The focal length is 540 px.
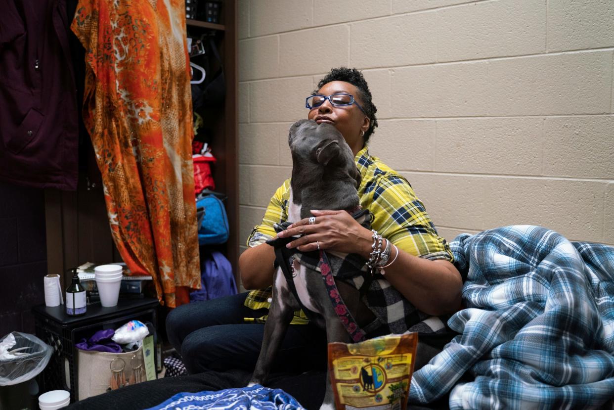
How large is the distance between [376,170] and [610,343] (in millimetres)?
770

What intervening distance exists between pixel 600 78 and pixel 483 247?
91cm

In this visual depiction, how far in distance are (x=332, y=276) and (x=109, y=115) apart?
169 cm

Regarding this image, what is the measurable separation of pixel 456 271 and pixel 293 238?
0.48 m

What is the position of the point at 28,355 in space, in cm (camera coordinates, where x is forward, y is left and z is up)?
(216, 113, -61)

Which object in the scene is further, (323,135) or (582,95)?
(582,95)

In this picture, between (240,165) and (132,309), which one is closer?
(132,309)

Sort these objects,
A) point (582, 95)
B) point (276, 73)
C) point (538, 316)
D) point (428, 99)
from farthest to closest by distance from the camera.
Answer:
point (276, 73), point (428, 99), point (582, 95), point (538, 316)

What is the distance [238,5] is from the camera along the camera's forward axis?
3182 mm

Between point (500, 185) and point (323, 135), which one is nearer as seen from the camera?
point (323, 135)

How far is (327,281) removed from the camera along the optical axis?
1318mm

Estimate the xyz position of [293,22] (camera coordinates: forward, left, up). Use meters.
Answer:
(2.96, 0.07, 1.01)

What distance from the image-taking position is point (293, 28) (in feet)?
9.74

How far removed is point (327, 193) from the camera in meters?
1.40

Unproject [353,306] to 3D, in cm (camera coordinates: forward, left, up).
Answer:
(135, -12, -26)

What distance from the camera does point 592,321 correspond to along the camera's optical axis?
131cm

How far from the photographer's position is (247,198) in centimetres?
327

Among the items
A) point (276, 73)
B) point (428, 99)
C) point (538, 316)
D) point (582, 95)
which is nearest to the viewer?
point (538, 316)

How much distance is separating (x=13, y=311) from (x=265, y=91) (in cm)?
179

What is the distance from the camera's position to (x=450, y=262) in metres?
1.52

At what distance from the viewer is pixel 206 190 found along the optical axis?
127 inches

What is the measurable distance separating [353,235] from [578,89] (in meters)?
1.27

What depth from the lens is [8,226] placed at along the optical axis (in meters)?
2.70
